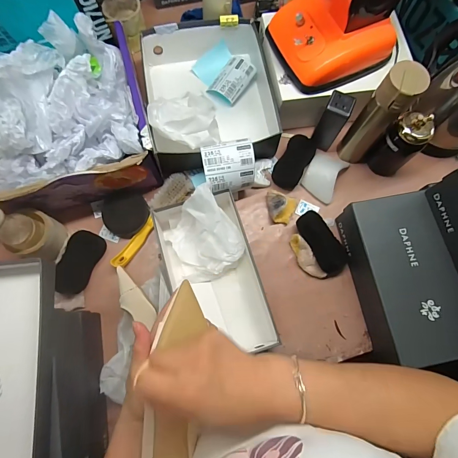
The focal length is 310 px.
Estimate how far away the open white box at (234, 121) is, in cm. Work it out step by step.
Edge pixels: (171, 28), (198, 168)
Actual size across the line of sight: about 32.1 cm
Apparent size = sqrt((198 - 171)^2 + (168 - 28)^2) = 143 px
Depth = focal length * actual size / apparent size = 310 * 32.1 / 143 = 69.6 cm
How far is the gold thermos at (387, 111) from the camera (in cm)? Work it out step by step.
Edge pixels: (422, 64), (338, 155)
Actual size across the line of sight: about 23.3 cm
Apparent size = sqrt((422 - 338)^2 + (155 - 64)^2) = 124 px
Depth = focal length * actual size / apparent size = 310 * 23.3 / 124 = 58.2 cm
